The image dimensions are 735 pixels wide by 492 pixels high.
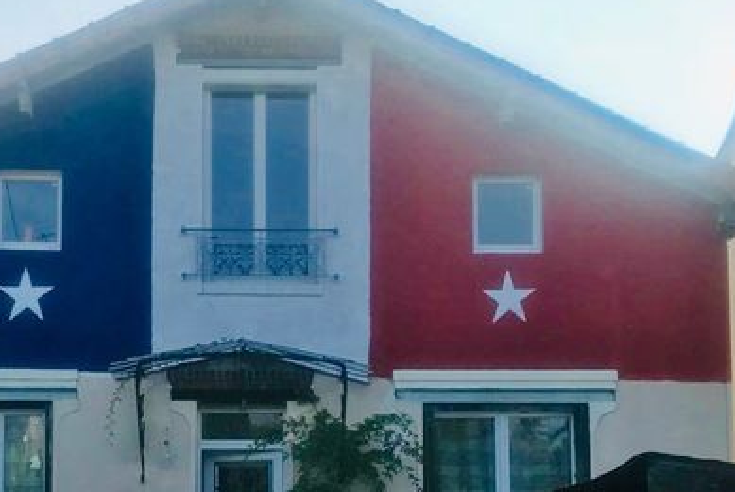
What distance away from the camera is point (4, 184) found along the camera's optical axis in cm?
1464

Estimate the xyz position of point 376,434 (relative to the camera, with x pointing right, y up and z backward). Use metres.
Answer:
(0.08, -1.64, -14.20)

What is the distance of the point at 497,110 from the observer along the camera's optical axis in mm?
14919

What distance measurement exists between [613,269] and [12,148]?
5.52 metres

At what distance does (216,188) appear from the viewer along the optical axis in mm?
14773

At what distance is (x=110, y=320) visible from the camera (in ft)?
47.3

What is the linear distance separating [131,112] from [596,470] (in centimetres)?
526

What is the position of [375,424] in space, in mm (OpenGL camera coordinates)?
(66, -1552, -14172)

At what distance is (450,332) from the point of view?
1462 centimetres

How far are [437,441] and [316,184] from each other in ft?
8.39

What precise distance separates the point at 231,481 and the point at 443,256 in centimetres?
277

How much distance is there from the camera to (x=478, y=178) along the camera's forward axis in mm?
14920

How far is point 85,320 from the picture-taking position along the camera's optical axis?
14.4m

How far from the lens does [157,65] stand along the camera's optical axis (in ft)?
48.8

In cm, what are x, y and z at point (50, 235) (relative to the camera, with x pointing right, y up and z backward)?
(-285, 9, -1455)

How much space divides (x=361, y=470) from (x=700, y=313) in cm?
339

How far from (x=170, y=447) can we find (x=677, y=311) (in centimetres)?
469

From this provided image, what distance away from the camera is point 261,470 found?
1459 cm
